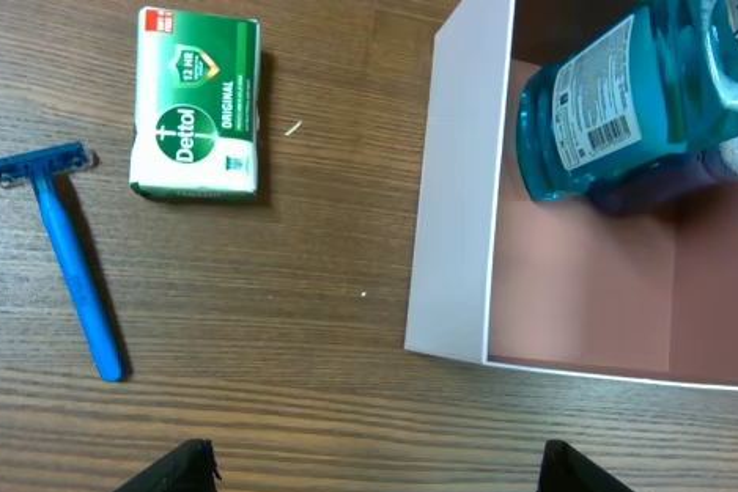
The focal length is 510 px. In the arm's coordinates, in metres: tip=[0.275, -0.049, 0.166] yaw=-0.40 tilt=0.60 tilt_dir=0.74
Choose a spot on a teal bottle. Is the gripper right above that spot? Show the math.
Teal bottle: pixel (650, 96)
Where the gripper would land: (283, 374)
Gap right in the picture: about 0.144 m
Gap up in the picture: about 0.126 m
Picture right, in the arm's axes = (cos(yaw), sin(yaw)) = (cos(-0.40), sin(-0.40)) = (0.921, -0.389)
Picture up, in the arm's axes = (-sin(yaw), cos(yaw)) = (0.389, 0.921)
Move = gap right * picture right + gap up * picture up = 0.144 * (0.921, -0.389) + 0.126 * (0.389, 0.921) = (0.182, 0.060) m
New position = tip + move = (0.275, -0.049) + (0.182, 0.060) = (0.457, 0.011) m
Distance to move = sqrt(0.182^2 + 0.060^2) = 0.192 m
Lined up (within 0.02 m)? 0.192 >= 0.02, so no
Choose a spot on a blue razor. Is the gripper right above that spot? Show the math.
Blue razor: pixel (38, 165)
Where the gripper would land: (283, 374)
Gap right in the picture: about -0.115 m
Gap up in the picture: about 0.097 m
Picture right, in the arm's axes = (cos(yaw), sin(yaw)) = (cos(-0.40), sin(-0.40)) = (0.921, -0.389)
Picture up, in the arm's axes = (-sin(yaw), cos(yaw)) = (0.389, 0.921)
Move = gap right * picture right + gap up * picture up = -0.115 * (0.921, -0.389) + 0.097 * (0.389, 0.921) = (-0.068, 0.134) m
New position = tip + move = (0.275, -0.049) + (-0.068, 0.134) = (0.207, 0.085) m
Distance to move = sqrt((-0.068)^2 + 0.134^2) = 0.150 m
Lined up (within 0.02 m)? 0.150 >= 0.02, so no
